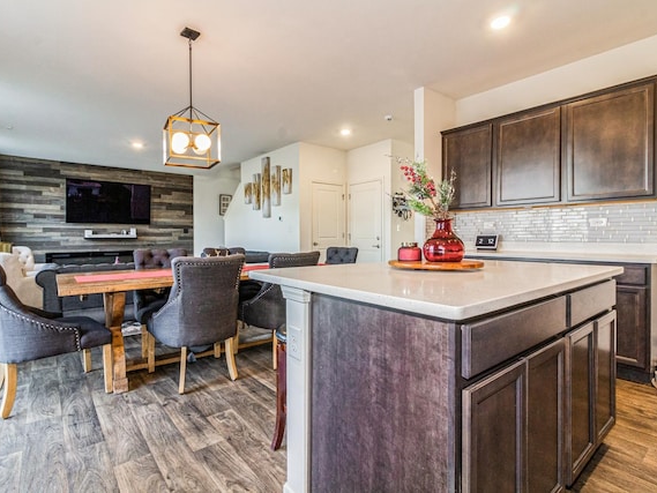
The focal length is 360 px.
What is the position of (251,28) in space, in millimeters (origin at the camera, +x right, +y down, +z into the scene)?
(-595, -1670, 2751)

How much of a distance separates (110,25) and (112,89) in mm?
1377

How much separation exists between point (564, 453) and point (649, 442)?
101 cm

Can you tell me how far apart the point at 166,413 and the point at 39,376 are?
1.36 metres

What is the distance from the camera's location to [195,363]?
304 cm

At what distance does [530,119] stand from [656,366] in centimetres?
220

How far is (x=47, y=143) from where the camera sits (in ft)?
20.1

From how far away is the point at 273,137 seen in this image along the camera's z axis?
19.4 feet

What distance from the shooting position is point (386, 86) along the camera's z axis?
386 cm

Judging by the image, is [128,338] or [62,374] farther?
[128,338]

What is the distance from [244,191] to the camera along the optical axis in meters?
7.72

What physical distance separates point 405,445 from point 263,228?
21.2 feet

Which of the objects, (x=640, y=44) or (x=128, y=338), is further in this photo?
(x=128, y=338)

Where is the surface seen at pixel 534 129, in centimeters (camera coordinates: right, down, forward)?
(186, -106, 331)

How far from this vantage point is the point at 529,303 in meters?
1.15

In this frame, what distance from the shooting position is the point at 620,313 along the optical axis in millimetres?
2605

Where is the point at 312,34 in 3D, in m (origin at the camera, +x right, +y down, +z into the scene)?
(-0.13, -1.68, 2.85)

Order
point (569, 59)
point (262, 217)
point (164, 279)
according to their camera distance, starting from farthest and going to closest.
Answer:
point (262, 217) → point (569, 59) → point (164, 279)

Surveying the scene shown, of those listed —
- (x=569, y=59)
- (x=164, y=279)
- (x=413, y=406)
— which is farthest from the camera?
(x=569, y=59)

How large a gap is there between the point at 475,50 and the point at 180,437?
11.8 feet

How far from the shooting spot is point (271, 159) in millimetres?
6872

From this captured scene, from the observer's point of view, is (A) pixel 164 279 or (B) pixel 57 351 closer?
(B) pixel 57 351

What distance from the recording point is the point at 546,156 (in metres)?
3.24
